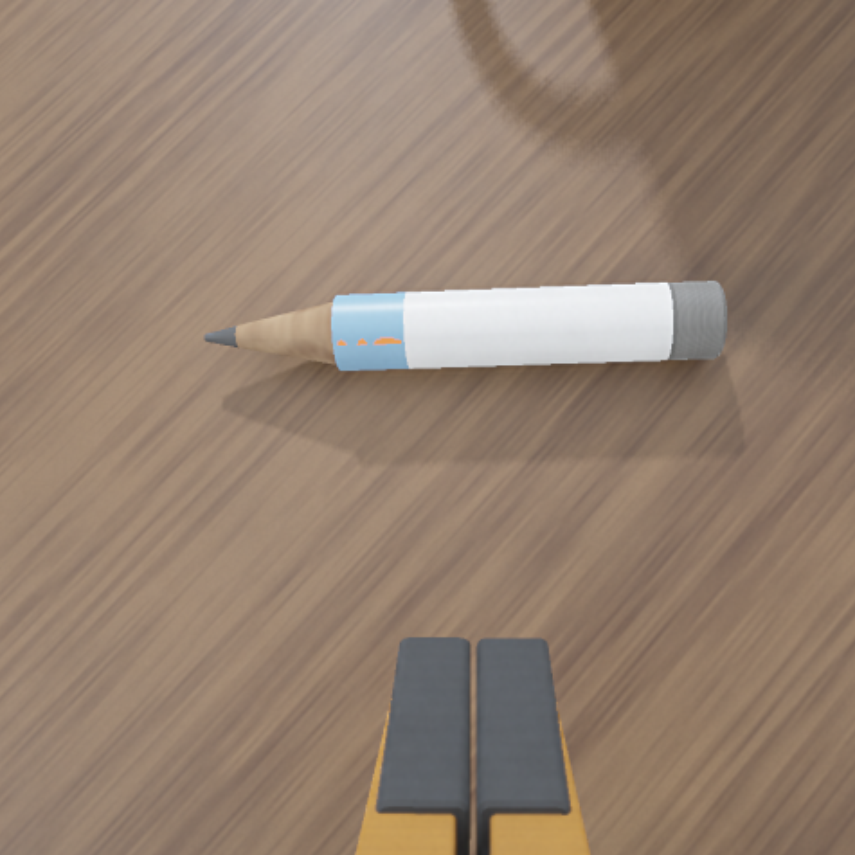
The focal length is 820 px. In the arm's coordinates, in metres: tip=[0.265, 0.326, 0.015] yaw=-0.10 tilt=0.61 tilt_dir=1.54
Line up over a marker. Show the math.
Marker: at (497, 326)
Going straight down, the gripper lands at: (489, 673)
Error right in the picture: about 0.002 m
Error up in the picture: about 0.078 m
Picture right, in the arm's axes = (cos(yaw), sin(yaw)) = (cos(-0.10), sin(-0.10)) = (0.995, -0.100)
Picture up, in the arm's axes = (-sin(yaw), cos(yaw)) = (0.100, 0.995)
Move = error right * picture right + error up * picture up = 0.002 * (0.995, -0.100) + 0.078 * (0.100, 0.995) = (0.010, 0.077) m
Goal = tip + move = (0.265, 0.326) + (0.010, 0.077) = (0.275, 0.403) m
Distance to move = sqrt(0.010^2 + 0.077^2) = 0.078 m
Lined up before moving (within 0.02 m)? 0.078 >= 0.02, so no
